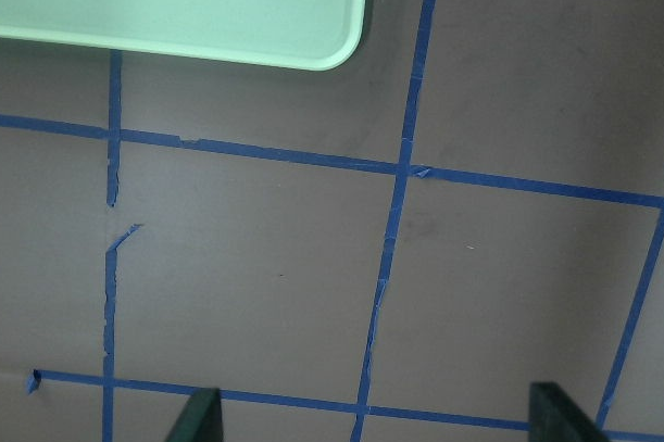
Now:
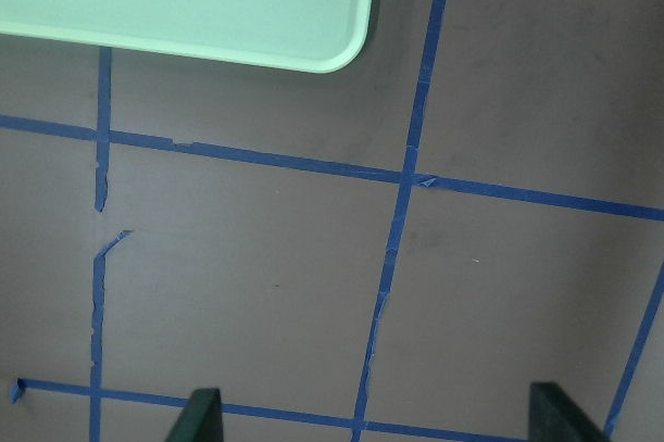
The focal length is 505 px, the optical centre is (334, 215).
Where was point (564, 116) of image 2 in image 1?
[551, 107]
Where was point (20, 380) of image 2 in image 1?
[35, 371]
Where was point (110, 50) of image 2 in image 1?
[119, 52]
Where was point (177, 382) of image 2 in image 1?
[187, 371]
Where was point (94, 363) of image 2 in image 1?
[106, 353]
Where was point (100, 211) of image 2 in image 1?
[112, 206]
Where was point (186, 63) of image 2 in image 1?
[191, 64]
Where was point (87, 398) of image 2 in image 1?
[100, 387]
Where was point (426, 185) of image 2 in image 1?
[421, 175]
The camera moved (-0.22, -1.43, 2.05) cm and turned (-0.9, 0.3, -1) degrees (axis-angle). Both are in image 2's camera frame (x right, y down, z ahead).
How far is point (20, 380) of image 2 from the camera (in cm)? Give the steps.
Match in image 1: (35, 371)
Lens distortion: small
Without the rotation = (35, 371) rotated by (0.9, -0.3, 1) degrees = (30, 358)
Disparity in y = 358 - 380 = -22 px
Pixels from centre = 358 - 215 = 143 px
Depth = (focal length * move down - pixels from centre * move ahead) / disparity = (505 * (-1.43) - 143 * 2.05) / (-22) = (-722.15 - 293.15) / (-22) = -1015.3 / (-22) = 46.1 cm
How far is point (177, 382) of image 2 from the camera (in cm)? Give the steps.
Match in image 1: (187, 371)
Lens distortion: small
Without the rotation = (187, 371) rotated by (0.9, -0.3, 1) degrees = (182, 360)
Disparity in y = 360 - 382 = -22 px
Pixels from centre = 360 - 215 = 145 px
Depth = (focal length * move down - pixels from centre * move ahead) / disparity = (505 * (-1.43) - 145 * 2.05) / (-22) = (-722.15 - 297.25) / (-22) = -1019.4 / (-22) = 46.3 cm
